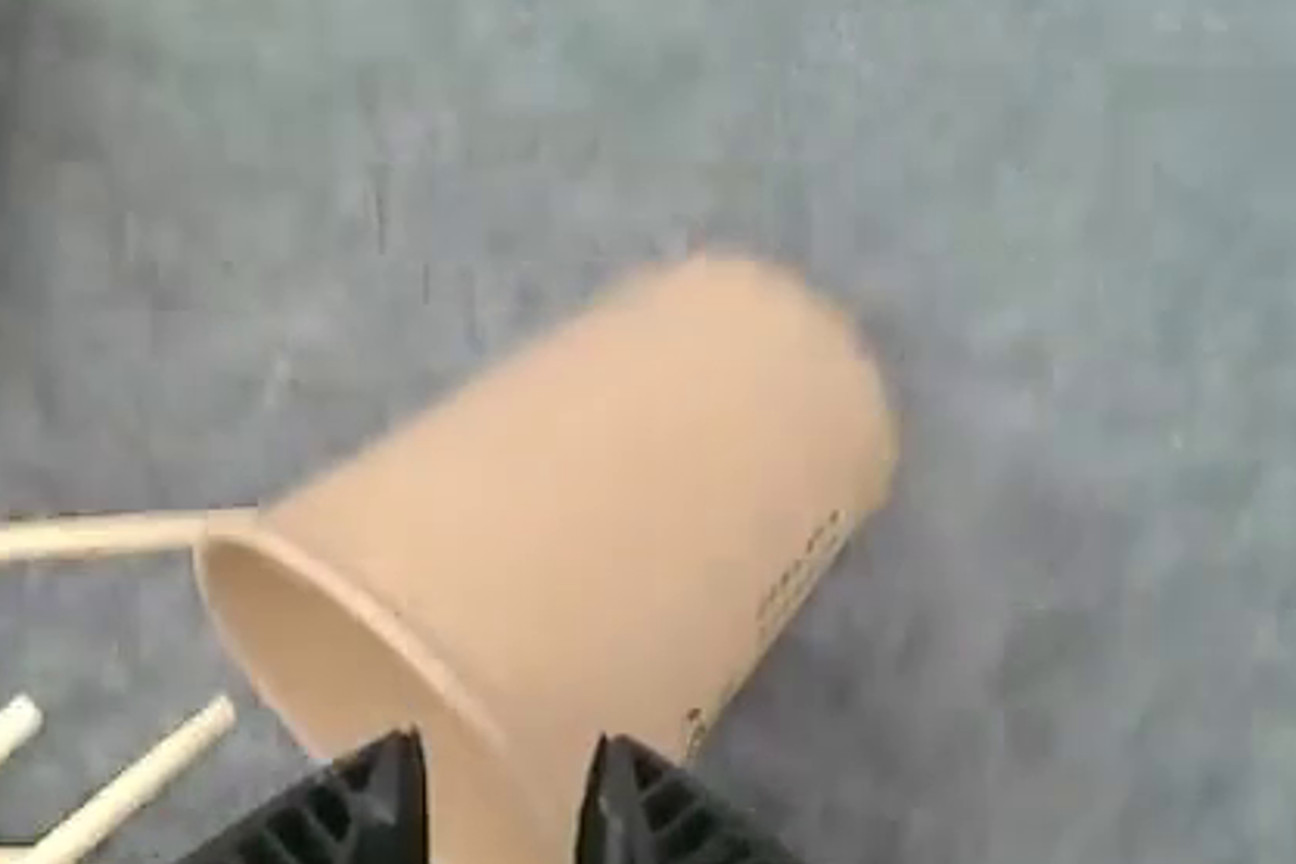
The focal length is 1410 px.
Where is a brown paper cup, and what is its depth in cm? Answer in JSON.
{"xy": [557, 560], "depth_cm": 17.4}
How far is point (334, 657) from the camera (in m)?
0.22
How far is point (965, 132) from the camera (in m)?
0.28
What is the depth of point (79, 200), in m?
0.26
